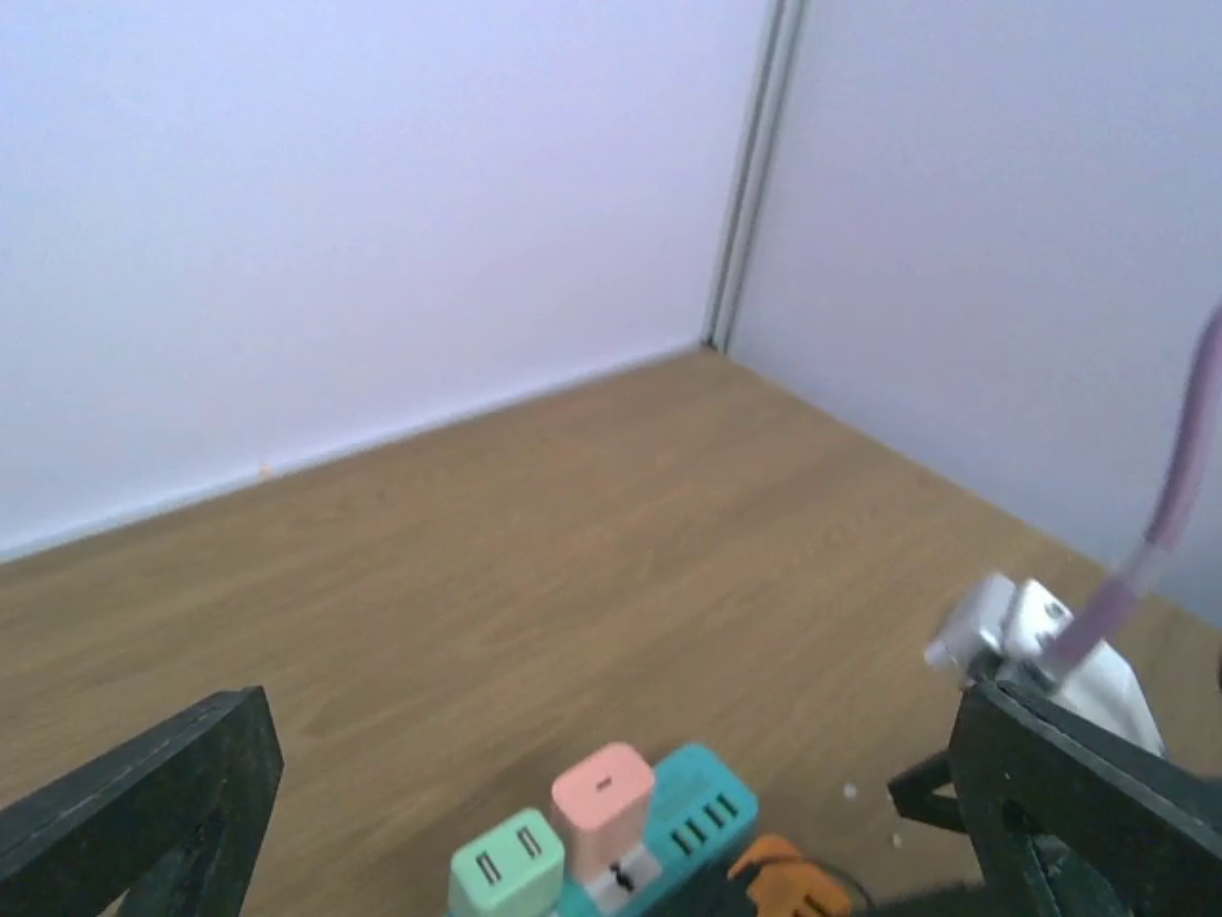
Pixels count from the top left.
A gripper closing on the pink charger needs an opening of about 45 millimeters.
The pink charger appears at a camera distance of 307 millimeters.
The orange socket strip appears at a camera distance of 326 millimeters.
